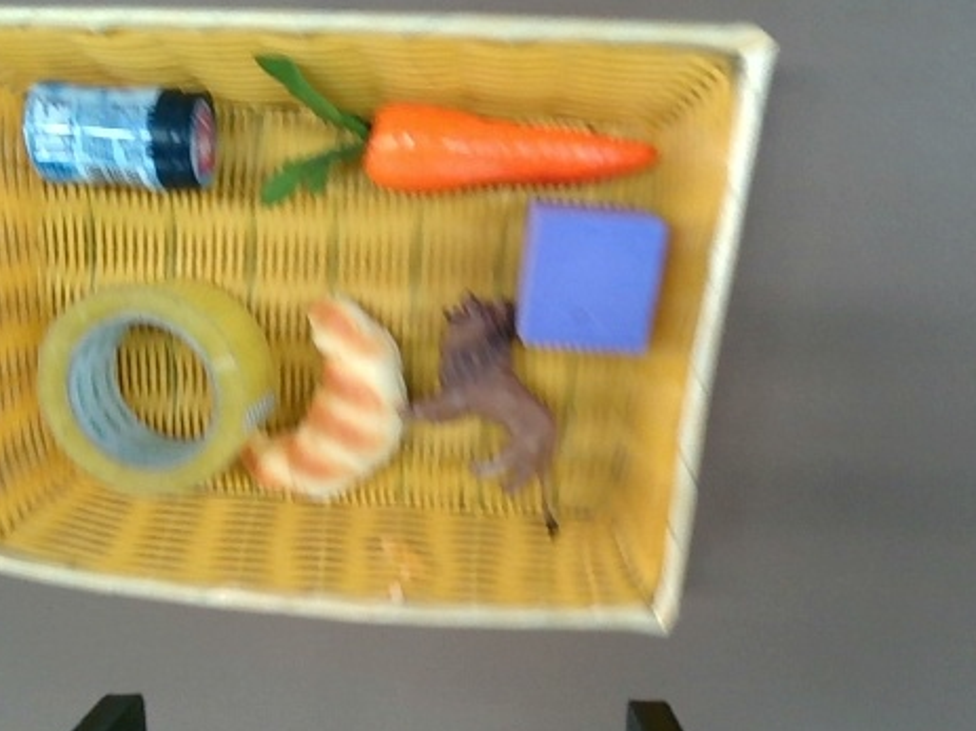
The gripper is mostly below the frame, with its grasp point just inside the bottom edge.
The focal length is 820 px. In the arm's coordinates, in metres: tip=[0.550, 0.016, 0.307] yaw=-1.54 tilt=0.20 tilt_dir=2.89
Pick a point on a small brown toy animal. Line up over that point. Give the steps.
Small brown toy animal: at (477, 378)
Where the gripper would land: (450, 376)
Offset right in the picture ≈ 0.014 m
Offset up in the picture ≈ 0.000 m
Picture right, in the arm's axes = (cos(yaw), sin(yaw)) = (cos(-1.54), sin(-1.54)) = (0.031, -1.000)
Picture up, in the arm's axes = (-sin(yaw), cos(yaw)) = (1.000, 0.031)
Move = offset right * picture right + offset up * picture up = 0.014 * (0.031, -1.000) + 0.000 * (1.000, 0.031) = (0.000, -0.014) m
Target = tip + move = (0.550, 0.016) + (0.000, -0.014) = (0.550, 0.002) m
Length of the move = sqrt(0.000^2 + (-0.014)^2) = 0.014 m
Lined up before the move (within 0.02 m)? 0.014 < 0.02, so yes
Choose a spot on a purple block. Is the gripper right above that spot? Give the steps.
Purple block: at (595, 262)
Where the gripper would land: (450, 376)
Offset right in the picture ≈ 0.069 m
Offset up in the picture ≈ 0.062 m
Picture right, in the arm's axes = (cos(yaw), sin(yaw)) = (cos(-1.54), sin(-1.54)) = (0.031, -1.000)
Picture up, in the arm's axes = (-sin(yaw), cos(yaw)) = (1.000, 0.031)
Move = offset right * picture right + offset up * picture up = 0.069 * (0.031, -1.000) + 0.062 * (1.000, 0.031) = (0.064, -0.067) m
Target = tip + move = (0.550, 0.016) + (0.064, -0.067) = (0.614, -0.051) m
Length of the move = sqrt(0.064^2 + (-0.067)^2) = 0.093 m
Lined up (within 0.02 m)? 0.093 >= 0.02, so no
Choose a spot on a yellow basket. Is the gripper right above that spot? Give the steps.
Yellow basket: at (426, 544)
Where the gripper would land: (450, 376)
Offset right in the picture ≈ -0.015 m
Offset up in the picture ≈ -0.101 m
Picture right, in the arm's axes = (cos(yaw), sin(yaw)) = (cos(-1.54), sin(-1.54)) = (0.031, -1.000)
Picture up, in the arm's axes = (-sin(yaw), cos(yaw)) = (1.000, 0.031)
Move = offset right * picture right + offset up * picture up = -0.015 * (0.031, -1.000) + (-0.101) * (1.000, 0.031) = (-0.101, 0.012) m
Target = tip + move = (0.550, 0.016) + (-0.101, 0.012) = (0.449, 0.028) m
Length of the move = sqrt((-0.101)^2 + 0.012^2) = 0.102 m
Lined up (within 0.02 m)? 0.102 >= 0.02, so no
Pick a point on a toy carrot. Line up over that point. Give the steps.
Toy carrot: at (416, 146)
Where the gripper would land: (450, 376)
Offset right in the picture ≈ -0.015 m
Offset up in the picture ≈ 0.115 m
Picture right, in the arm's axes = (cos(yaw), sin(yaw)) = (cos(-1.54), sin(-1.54)) = (0.031, -1.000)
Picture up, in the arm's axes = (-sin(yaw), cos(yaw)) = (1.000, 0.031)
Move = offset right * picture right + offset up * picture up = -0.015 * (0.031, -1.000) + 0.115 * (1.000, 0.031) = (0.115, 0.019) m
Target = tip + move = (0.550, 0.016) + (0.115, 0.019) = (0.665, 0.035) m
Length of the move = sqrt(0.115^2 + 0.019^2) = 0.117 m
Lined up before the move (within 0.02 m)? 0.117 >= 0.02, so no
